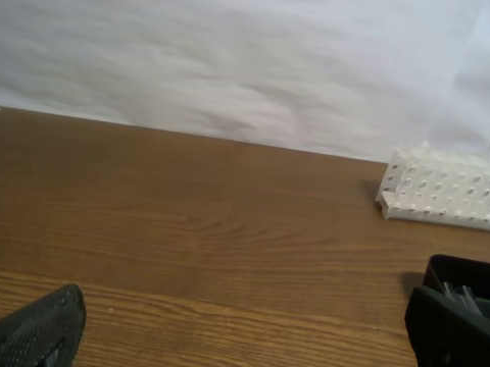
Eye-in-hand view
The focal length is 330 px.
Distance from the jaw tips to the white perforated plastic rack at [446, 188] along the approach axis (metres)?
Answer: 0.329
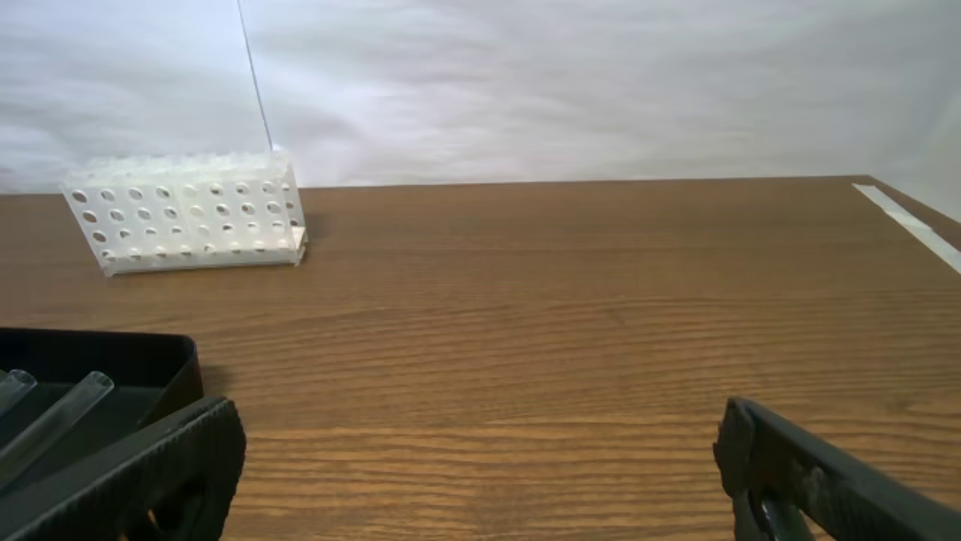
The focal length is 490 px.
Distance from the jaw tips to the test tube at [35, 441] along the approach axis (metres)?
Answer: 0.104
